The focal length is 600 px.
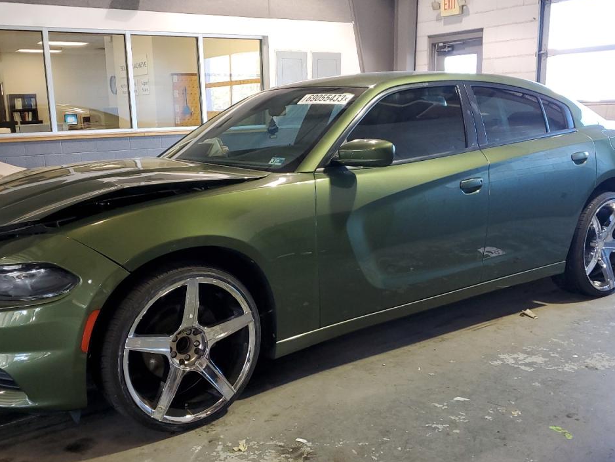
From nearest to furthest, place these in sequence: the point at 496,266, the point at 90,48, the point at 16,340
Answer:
the point at 16,340, the point at 496,266, the point at 90,48

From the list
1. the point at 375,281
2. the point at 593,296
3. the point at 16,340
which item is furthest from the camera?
the point at 593,296

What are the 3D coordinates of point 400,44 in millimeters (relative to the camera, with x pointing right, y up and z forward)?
(1581, 3179, 10391)

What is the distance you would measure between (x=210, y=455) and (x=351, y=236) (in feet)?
3.59

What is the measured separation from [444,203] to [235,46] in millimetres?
6766

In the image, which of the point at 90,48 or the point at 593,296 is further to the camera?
the point at 90,48

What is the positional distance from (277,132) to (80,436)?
1641 mm

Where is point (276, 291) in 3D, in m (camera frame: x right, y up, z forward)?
(-0.13, -0.25, 2.50)

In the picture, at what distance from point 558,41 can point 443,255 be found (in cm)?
658

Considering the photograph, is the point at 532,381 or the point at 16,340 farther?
the point at 532,381

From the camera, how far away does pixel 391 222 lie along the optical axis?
2.79 meters

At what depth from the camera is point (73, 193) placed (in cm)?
226

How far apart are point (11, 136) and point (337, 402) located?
6.17 metres

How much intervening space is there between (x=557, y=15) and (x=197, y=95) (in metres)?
5.14

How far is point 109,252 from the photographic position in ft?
6.86

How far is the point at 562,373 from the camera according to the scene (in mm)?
2895

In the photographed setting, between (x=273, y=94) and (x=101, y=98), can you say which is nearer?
(x=273, y=94)

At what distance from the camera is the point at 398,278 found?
288 cm

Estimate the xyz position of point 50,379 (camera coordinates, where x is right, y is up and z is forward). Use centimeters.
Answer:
(-90, -52, 204)

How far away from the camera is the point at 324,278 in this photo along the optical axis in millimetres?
2626

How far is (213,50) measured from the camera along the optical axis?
8.75 meters

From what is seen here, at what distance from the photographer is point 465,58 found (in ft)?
32.2

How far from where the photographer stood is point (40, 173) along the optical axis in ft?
9.43
